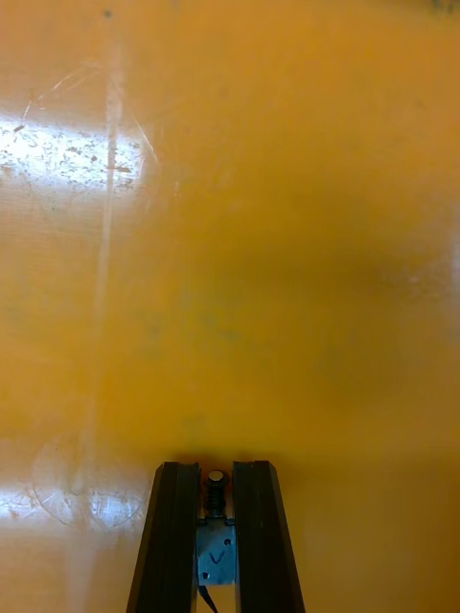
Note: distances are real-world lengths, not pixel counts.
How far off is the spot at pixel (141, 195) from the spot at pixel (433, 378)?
91 millimetres

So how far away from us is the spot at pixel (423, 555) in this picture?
111 millimetres

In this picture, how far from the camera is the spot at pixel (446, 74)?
90 millimetres

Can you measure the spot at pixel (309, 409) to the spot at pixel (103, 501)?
63 millimetres

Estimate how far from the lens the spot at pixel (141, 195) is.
93 millimetres

